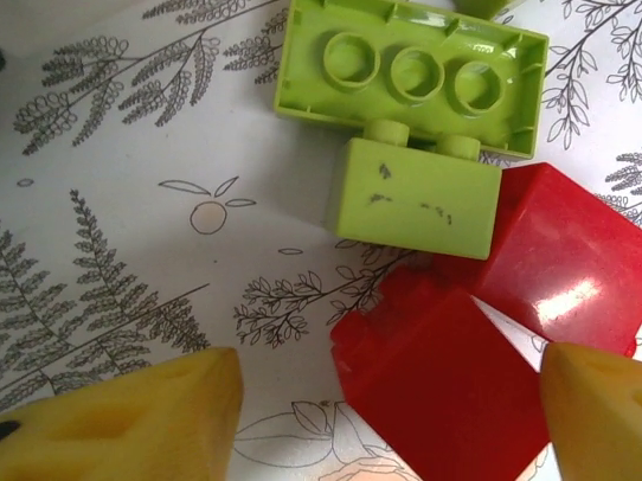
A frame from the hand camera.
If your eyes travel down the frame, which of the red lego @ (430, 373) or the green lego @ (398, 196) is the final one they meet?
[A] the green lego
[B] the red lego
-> B
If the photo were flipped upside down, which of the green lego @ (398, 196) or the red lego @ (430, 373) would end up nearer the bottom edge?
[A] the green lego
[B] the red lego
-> A
